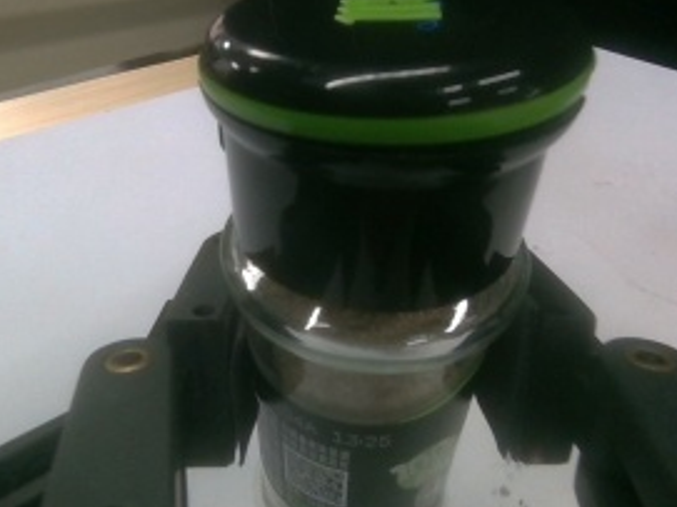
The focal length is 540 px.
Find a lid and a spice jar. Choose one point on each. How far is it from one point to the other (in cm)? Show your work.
Lid: pixel (360, 58), depth ≈ 4.8 cm
Spice jar: pixel (395, 81), depth ≈ 4.6 cm
Offset across the image ≈ 0.4 cm
Depth offset = 4.8 - 4.6 = 0.2 cm
Total distance = √(offset across the image² + depth offset²) = √(0.4² + 0.2²) = 0.4 cm
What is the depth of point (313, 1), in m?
0.06
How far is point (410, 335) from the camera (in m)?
0.06
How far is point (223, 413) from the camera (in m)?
0.07
